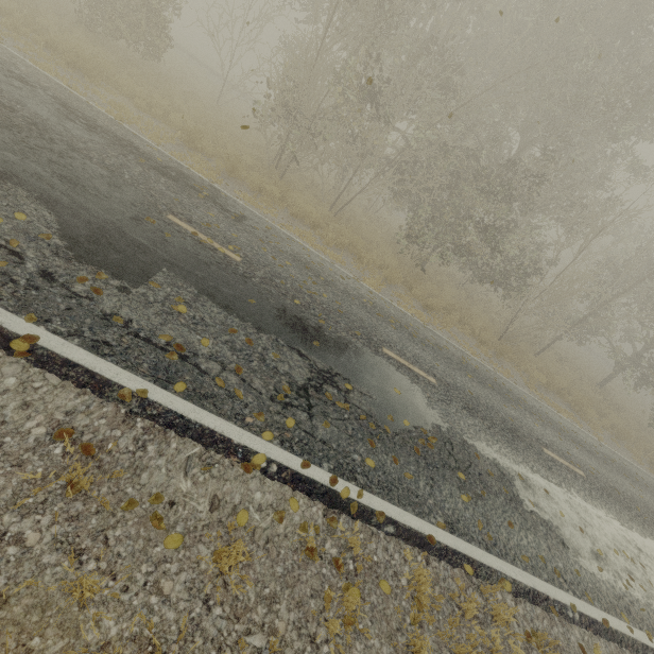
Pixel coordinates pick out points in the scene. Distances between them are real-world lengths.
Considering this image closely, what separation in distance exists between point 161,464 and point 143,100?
13370 mm

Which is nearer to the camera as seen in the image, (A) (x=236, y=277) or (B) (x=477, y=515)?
(B) (x=477, y=515)

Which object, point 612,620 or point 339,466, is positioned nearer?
point 339,466

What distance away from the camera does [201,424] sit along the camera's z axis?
11.8ft

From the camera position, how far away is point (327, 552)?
3.51 metres

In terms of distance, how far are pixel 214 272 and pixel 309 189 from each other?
40.9ft

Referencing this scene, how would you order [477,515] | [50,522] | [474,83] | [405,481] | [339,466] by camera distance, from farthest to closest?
[474,83] → [477,515] → [405,481] → [339,466] → [50,522]

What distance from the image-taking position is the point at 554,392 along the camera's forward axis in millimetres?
15367

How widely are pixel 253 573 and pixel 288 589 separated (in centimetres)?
36

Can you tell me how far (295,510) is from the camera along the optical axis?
3590 millimetres

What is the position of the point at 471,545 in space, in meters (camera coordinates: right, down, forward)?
(1.95, 2.94, 4.61)

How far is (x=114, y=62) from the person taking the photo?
44.2ft

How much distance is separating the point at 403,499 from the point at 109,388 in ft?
12.3

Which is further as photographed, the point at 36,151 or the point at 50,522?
the point at 36,151

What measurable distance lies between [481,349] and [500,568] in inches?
384

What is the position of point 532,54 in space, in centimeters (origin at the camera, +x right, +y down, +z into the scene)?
(753, -999, 1249)

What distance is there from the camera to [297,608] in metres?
2.98

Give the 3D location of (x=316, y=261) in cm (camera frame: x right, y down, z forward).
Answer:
(-28, -180, 934)

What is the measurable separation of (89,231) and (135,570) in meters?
4.23

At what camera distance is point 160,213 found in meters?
6.14

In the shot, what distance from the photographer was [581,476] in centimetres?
860

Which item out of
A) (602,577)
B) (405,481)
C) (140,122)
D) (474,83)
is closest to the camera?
(405,481)

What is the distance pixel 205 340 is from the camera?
445cm
